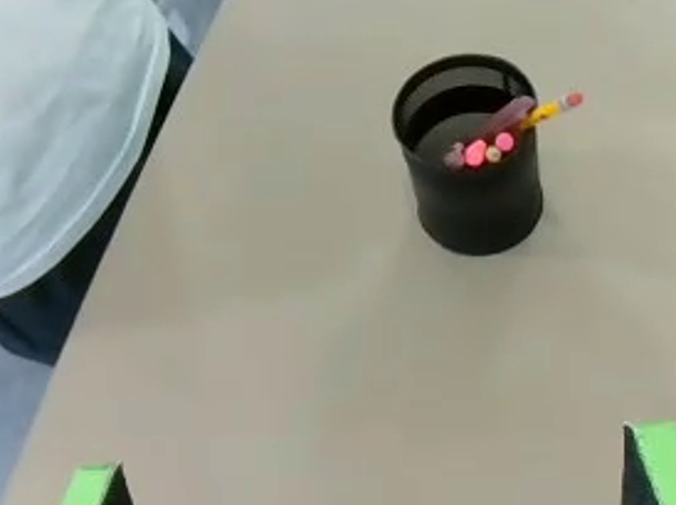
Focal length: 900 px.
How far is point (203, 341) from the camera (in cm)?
57.3
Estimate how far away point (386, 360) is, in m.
0.54
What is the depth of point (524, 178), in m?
0.52
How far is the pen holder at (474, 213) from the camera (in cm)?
55.4
